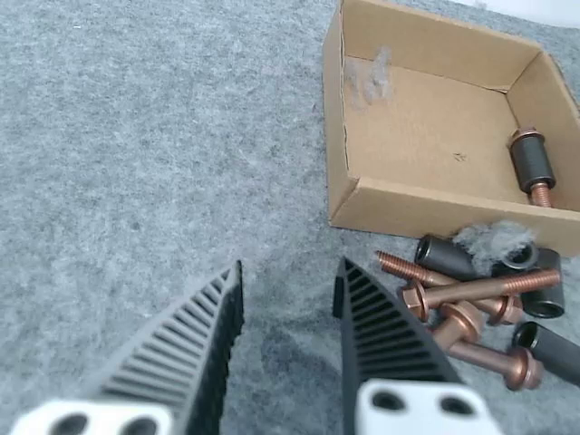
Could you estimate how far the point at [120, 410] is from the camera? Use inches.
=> About 2.8in from the camera.
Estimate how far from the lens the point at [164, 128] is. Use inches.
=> I'd say 9.1in.
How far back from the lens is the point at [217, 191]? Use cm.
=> Roughly 21.3cm.
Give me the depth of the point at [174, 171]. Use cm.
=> It's 21.5cm away.
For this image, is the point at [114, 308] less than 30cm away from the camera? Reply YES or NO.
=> YES
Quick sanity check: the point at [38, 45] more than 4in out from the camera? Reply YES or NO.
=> YES
